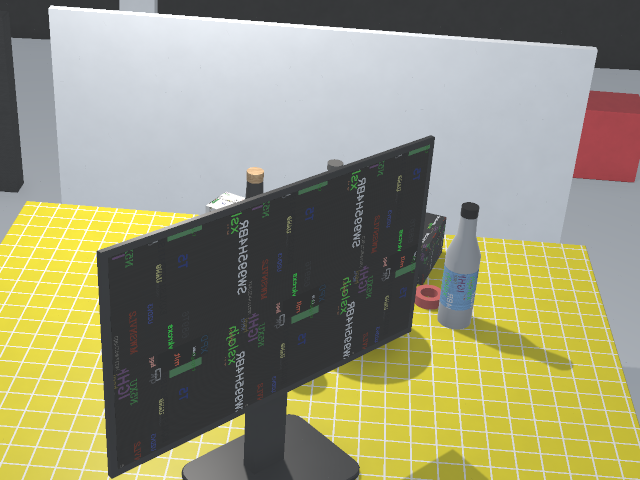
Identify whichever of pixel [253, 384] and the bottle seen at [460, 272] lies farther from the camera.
bottle seen at [460, 272]
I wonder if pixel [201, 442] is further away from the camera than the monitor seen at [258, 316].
yes
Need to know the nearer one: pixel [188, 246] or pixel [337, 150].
pixel [188, 246]
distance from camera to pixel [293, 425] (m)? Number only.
1.66
